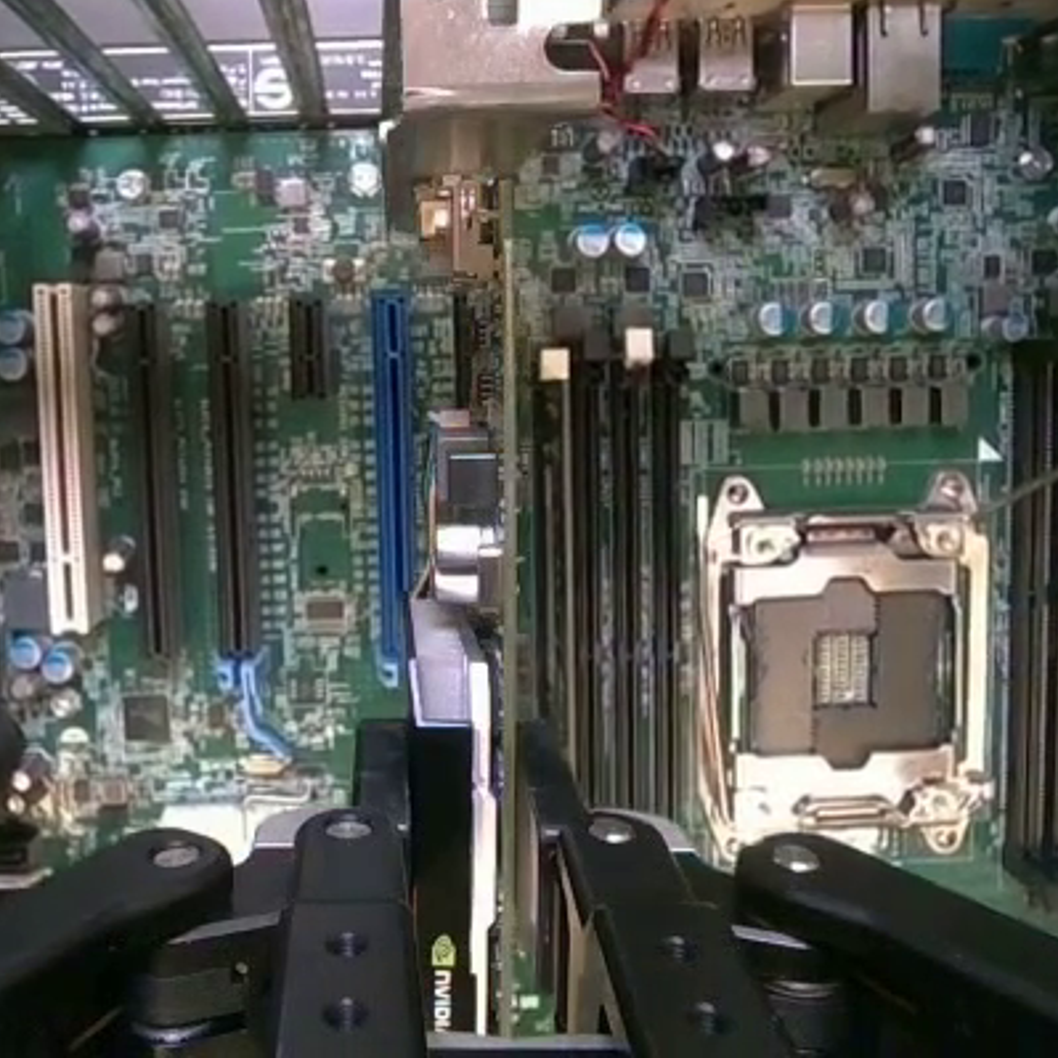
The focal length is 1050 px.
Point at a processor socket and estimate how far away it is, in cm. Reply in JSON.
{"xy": [844, 621], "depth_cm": 26.8}
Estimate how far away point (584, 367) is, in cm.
25.6
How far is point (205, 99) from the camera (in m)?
0.23
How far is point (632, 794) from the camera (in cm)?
27.2
